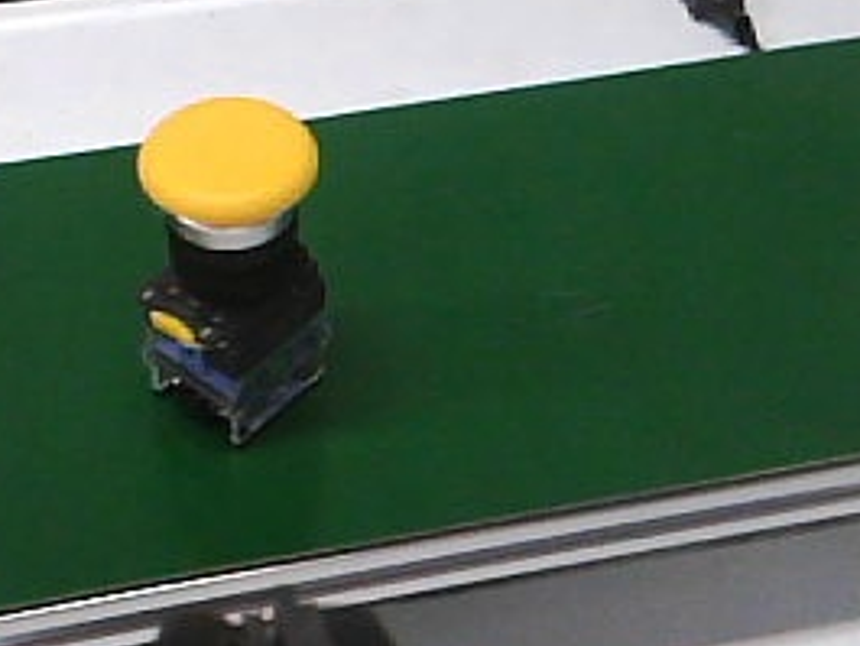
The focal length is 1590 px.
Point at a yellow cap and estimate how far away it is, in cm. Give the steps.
Pixel: (225, 160)
Edges: (141, 162), (316, 162)
Apparent span = 316 − 141 = 175 px
True span ≈ 3.5 cm
Distance = focal length × true span ÷ apparent span = 1590 × 3.5 ÷ 175 = 31.8 cm
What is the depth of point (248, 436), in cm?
37.4
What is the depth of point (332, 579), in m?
0.357
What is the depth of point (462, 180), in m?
0.437
